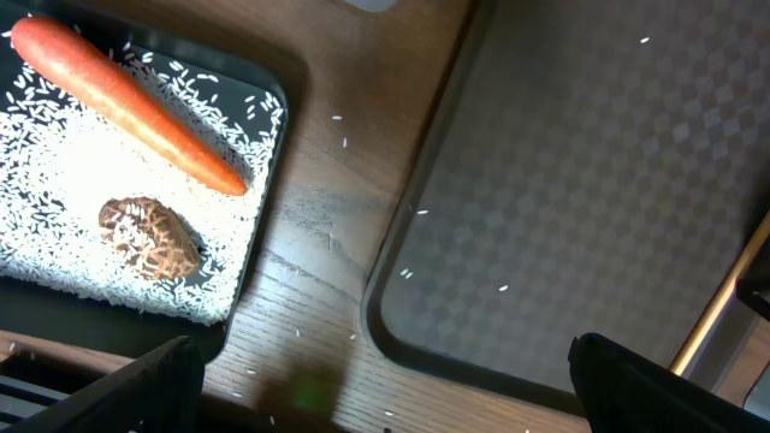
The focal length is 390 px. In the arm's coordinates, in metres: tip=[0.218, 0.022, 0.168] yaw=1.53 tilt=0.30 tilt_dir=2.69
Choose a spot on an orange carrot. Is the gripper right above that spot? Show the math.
Orange carrot: pixel (63, 55)
Where the gripper would land: (354, 219)
Gap right in the image ≈ -0.155 m
Gap up in the image ≈ 0.097 m
Image right, in the arm's axes = (cos(yaw), sin(yaw)) = (cos(1.53), sin(1.53)) = (0.041, 0.999)
Image up, in the arm's axes = (-sin(yaw), cos(yaw)) = (-0.999, 0.041)
Move = gap right × image right + gap up × image up = -0.155 × (0.041, 0.999) + 0.097 × (-0.999, 0.041) = (-0.103, -0.151) m
Goal = tip + move = (0.218, 0.022) + (-0.103, -0.151) = (0.115, -0.129) m
Length of the move = √((-0.103)² + (-0.151)²) = 0.183 m
Lined up (within 0.02 m)? 0.183 ≥ 0.02, so no
